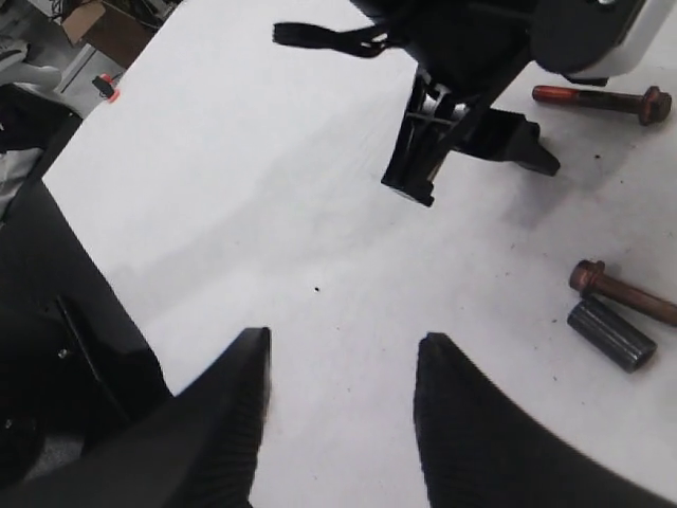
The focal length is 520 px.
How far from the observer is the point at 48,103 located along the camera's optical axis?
142.5cm

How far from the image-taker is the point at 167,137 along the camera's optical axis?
0.51m

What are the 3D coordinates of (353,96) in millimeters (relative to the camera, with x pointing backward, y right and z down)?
(-392, 8, -101)

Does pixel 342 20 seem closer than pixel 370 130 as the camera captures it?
No

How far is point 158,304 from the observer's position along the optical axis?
414 mm

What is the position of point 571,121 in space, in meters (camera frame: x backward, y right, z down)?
(-0.288, 0.126, -0.060)

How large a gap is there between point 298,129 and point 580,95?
0.21m

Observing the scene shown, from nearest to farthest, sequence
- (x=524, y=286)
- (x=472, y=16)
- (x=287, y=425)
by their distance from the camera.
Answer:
(x=472, y=16) < (x=524, y=286) < (x=287, y=425)

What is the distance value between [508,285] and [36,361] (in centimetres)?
36.0

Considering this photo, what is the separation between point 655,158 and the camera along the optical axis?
0.26m

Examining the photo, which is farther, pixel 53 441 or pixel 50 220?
pixel 50 220

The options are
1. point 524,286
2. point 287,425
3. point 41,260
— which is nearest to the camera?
point 524,286

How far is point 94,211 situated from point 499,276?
422 millimetres

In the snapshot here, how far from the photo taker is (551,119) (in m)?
0.29

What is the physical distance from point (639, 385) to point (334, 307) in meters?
0.17

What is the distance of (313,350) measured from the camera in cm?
31.6

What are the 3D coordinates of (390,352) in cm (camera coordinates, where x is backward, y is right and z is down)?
(-28.7, 2.6, 6.8)

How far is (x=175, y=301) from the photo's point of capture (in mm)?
404

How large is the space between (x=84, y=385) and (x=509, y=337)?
1.064 ft

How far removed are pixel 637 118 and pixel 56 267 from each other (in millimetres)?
515

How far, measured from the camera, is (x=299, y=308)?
1.100ft

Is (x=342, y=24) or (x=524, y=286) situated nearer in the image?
(x=524, y=286)

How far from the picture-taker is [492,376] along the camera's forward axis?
25.4 centimetres
